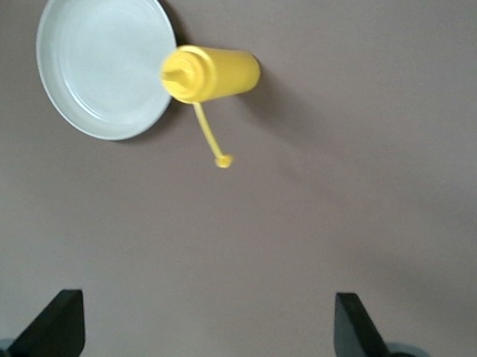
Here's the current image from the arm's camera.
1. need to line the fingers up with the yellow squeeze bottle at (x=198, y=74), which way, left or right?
Left
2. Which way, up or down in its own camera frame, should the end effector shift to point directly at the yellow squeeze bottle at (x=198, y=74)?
Up
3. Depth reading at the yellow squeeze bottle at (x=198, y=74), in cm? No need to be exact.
Approximately 34 cm
